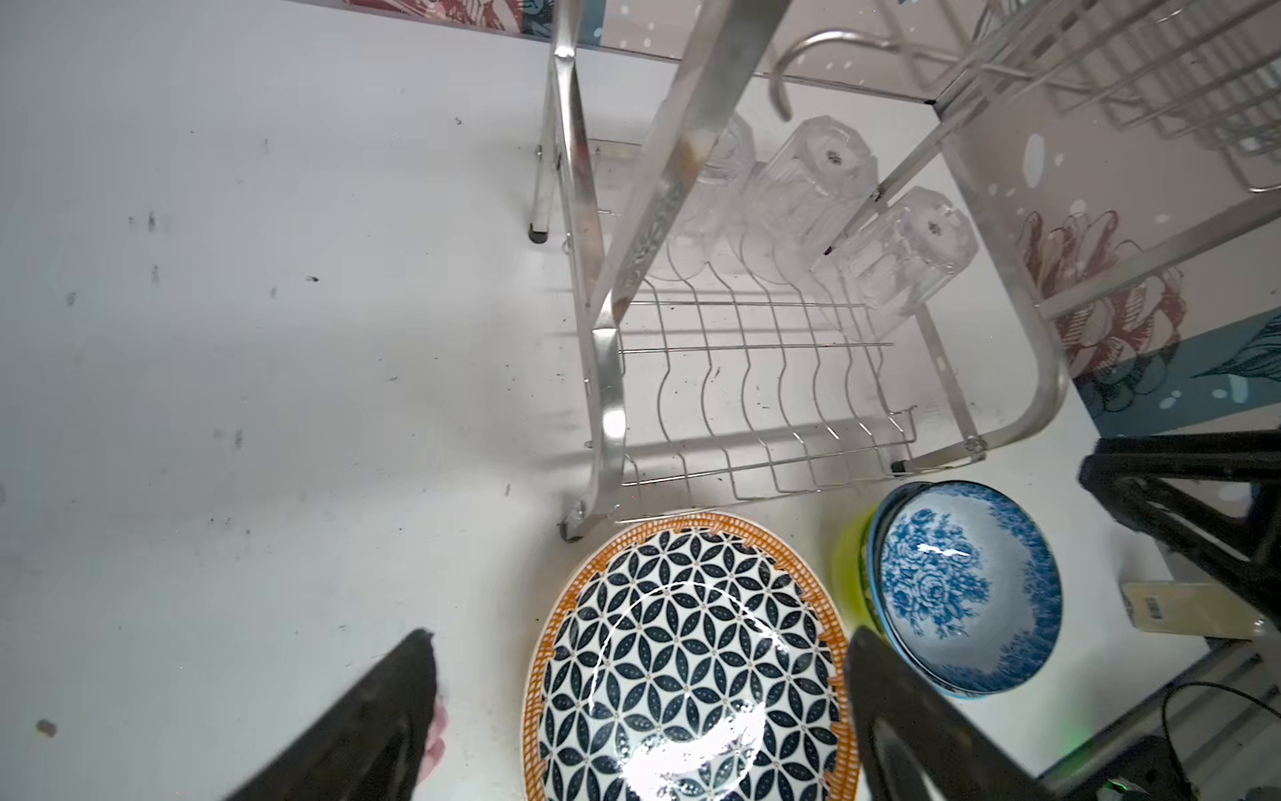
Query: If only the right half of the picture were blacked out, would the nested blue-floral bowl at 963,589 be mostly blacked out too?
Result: Yes
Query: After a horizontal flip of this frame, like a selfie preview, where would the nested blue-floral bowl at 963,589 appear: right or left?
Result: Left
